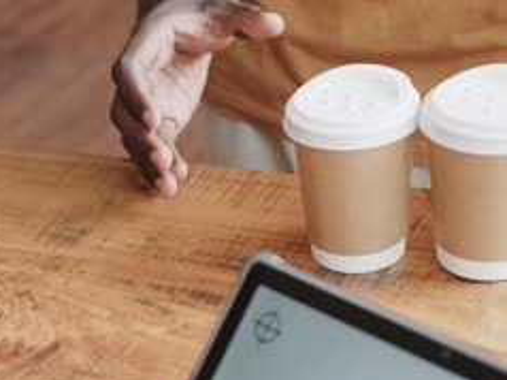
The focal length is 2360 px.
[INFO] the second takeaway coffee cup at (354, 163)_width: 0.07 meters.
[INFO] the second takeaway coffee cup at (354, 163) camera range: 1.49 meters.
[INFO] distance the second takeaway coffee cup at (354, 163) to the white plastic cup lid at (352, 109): 0.03 meters.
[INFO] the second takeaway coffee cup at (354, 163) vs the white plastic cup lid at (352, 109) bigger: The second takeaway coffee cup.
